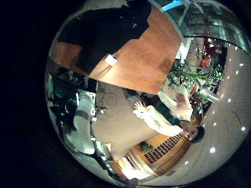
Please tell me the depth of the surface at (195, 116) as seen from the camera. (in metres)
About 4.966 m

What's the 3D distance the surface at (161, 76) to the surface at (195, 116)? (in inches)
About 303.7 in

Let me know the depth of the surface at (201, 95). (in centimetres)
About 346.7 cm

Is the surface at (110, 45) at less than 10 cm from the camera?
No

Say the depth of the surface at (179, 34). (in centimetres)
About 75.3 cm

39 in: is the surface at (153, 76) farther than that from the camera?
No

